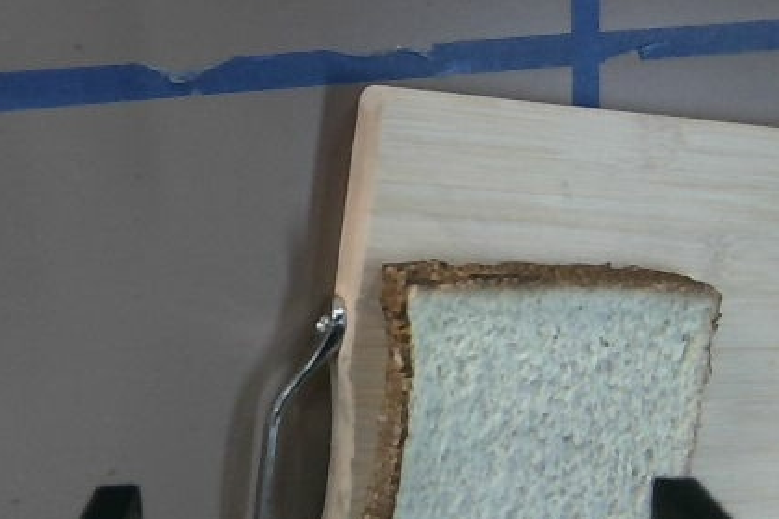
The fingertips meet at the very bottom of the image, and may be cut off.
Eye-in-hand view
### Camera-to-wooden cutting board @ (753, 210) range in millimetres?
275 mm.

### Camera-to-bread @ (542, 390) range in millimetres?
248 mm.

### Determine the lateral and vertical displacement of the end effector required to align it with the wooden cutting board @ (753, 210) in the tool frame. Answer in millimetres.
124 mm to the right / 39 mm up.

### Camera view: the bread @ (542, 390) left or right of the gripper?
Right.

